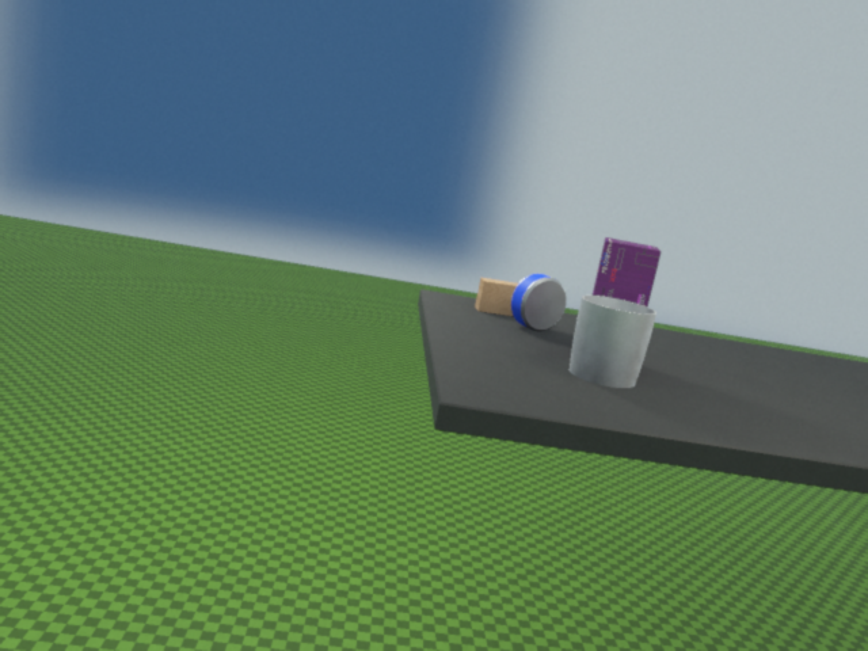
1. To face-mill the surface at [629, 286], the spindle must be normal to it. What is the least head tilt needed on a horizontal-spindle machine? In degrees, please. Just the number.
0
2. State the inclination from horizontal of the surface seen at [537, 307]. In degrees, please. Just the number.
90
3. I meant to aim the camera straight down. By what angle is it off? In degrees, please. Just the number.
77
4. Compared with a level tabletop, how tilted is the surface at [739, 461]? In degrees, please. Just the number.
90
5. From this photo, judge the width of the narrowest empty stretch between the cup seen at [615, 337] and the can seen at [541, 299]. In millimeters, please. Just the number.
159
